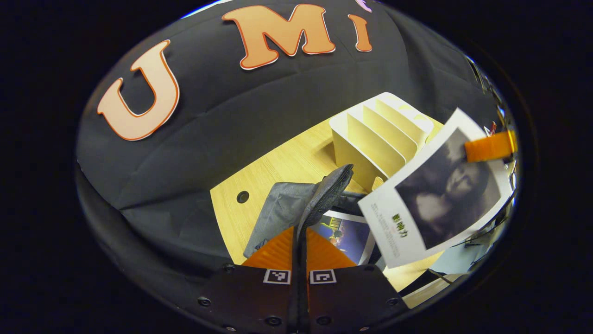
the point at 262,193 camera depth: 21.1 in
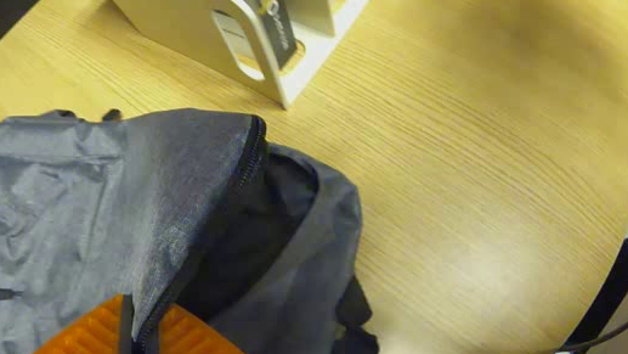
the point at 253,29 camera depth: 9.0 in
